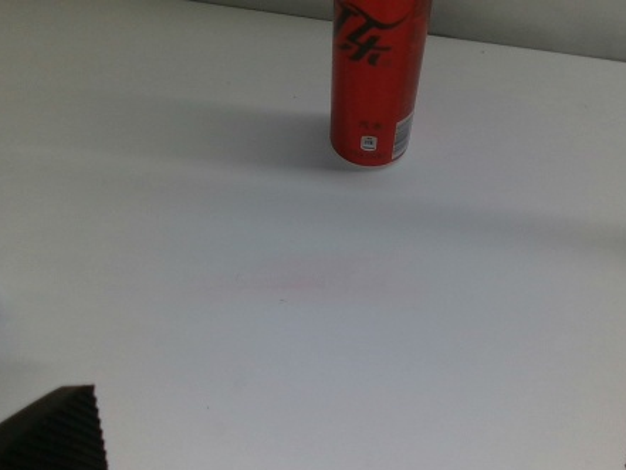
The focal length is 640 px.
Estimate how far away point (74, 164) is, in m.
0.447
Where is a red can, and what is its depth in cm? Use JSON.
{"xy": [379, 26], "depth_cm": 35.4}
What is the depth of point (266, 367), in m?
0.366
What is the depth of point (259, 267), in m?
0.405
